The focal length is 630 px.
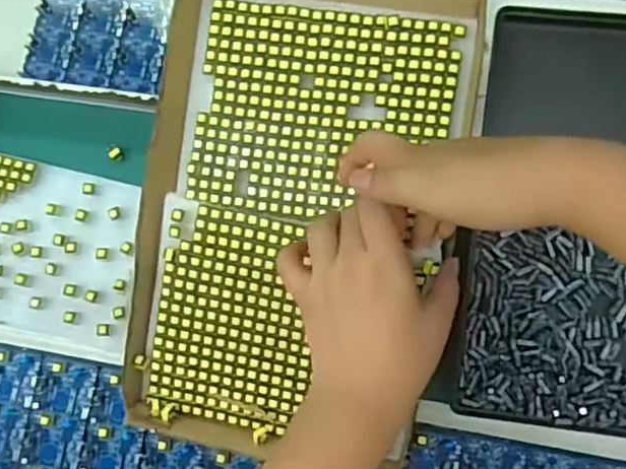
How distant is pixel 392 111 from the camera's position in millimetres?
448

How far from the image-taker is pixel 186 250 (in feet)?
1.519

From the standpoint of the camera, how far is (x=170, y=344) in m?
0.477

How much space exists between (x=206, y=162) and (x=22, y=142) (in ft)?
0.614

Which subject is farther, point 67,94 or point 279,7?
point 67,94

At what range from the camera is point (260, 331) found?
0.465 m

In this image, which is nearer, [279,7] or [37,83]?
[279,7]

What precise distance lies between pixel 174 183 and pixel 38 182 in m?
0.127

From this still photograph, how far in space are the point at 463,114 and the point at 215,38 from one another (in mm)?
188

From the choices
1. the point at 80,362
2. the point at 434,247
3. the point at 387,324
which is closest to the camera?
the point at 387,324

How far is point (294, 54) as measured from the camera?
45.5cm

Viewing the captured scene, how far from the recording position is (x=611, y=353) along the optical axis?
45.2 centimetres

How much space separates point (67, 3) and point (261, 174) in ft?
1.138

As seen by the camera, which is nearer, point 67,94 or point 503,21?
point 503,21

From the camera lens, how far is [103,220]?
1.682ft

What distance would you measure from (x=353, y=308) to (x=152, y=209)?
0.181 m

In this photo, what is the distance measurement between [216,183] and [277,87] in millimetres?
83

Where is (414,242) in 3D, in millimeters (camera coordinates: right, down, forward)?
(68, 5, 424)

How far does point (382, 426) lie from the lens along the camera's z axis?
36.2 cm

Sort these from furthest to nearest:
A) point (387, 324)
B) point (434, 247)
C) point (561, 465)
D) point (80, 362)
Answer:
point (80, 362) > point (561, 465) > point (434, 247) > point (387, 324)

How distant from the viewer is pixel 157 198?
1.538 ft

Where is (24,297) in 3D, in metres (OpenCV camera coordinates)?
(-0.228, 0.050, 0.506)

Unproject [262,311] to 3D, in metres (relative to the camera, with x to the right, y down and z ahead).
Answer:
(-0.037, 0.056, 0.463)
